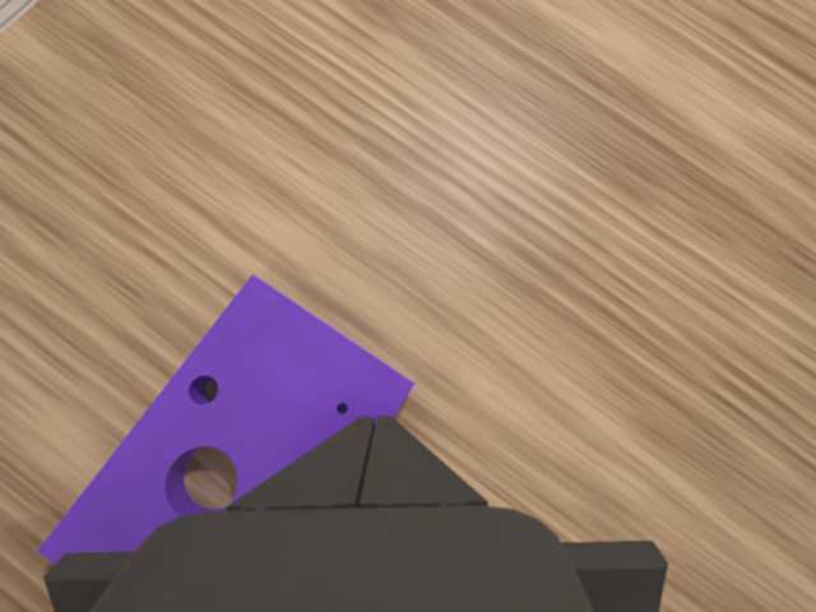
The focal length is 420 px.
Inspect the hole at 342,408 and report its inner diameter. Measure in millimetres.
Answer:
5
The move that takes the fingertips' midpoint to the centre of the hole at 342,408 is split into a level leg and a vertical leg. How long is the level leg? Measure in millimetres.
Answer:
16
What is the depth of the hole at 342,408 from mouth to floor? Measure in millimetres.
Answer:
7
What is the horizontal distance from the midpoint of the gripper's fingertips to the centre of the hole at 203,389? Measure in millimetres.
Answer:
77
